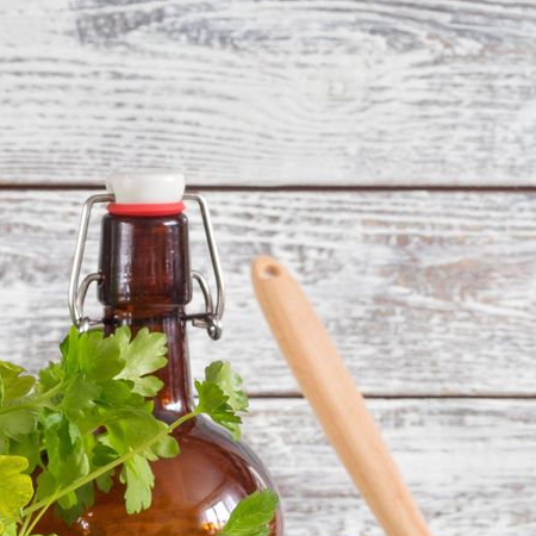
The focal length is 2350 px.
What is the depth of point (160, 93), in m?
1.37
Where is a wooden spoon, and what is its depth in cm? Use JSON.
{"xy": [375, 471], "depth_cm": 114.7}
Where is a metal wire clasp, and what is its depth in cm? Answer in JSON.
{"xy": [95, 278], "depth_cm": 99.3}
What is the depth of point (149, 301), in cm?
98.5
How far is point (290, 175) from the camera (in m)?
1.39
